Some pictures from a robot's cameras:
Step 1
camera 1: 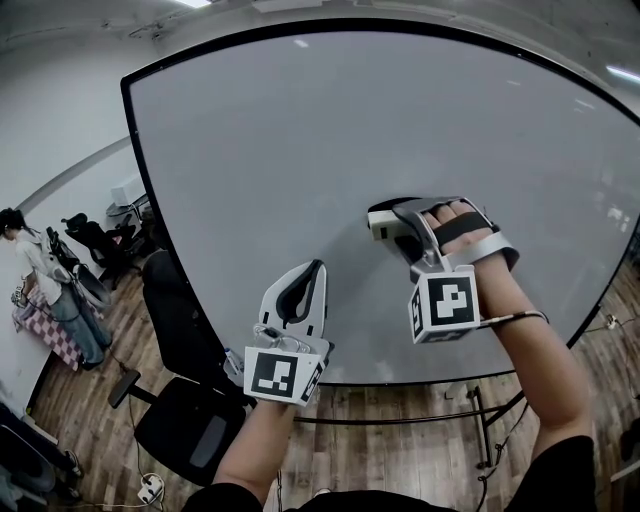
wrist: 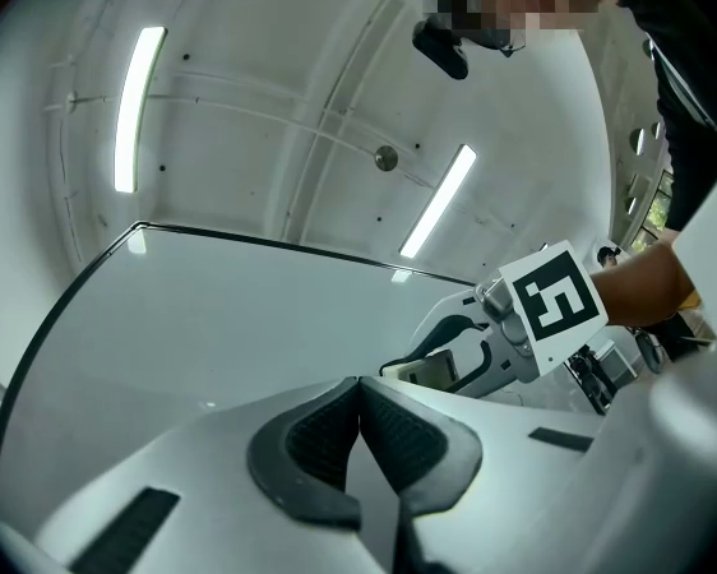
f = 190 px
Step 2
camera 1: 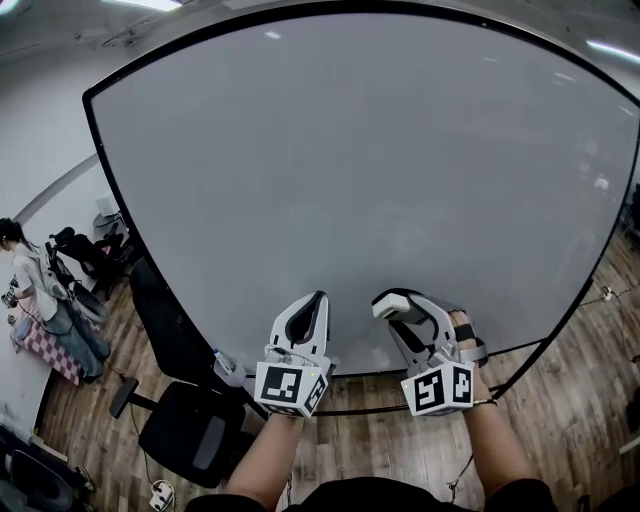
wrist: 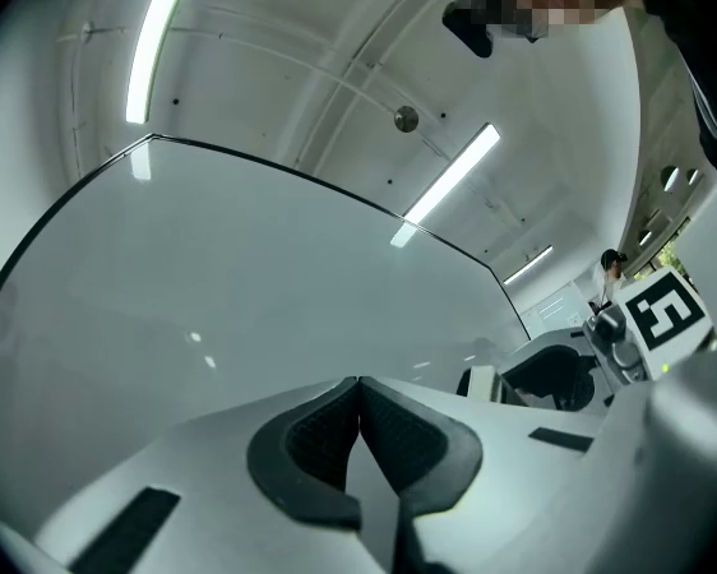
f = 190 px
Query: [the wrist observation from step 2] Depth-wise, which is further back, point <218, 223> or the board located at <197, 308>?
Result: point <218, 223>
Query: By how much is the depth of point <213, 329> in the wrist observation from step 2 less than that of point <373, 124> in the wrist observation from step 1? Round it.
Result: 56 inches
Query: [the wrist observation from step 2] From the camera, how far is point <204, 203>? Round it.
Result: about 8 inches
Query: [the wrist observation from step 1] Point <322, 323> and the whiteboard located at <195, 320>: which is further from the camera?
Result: point <322, 323>
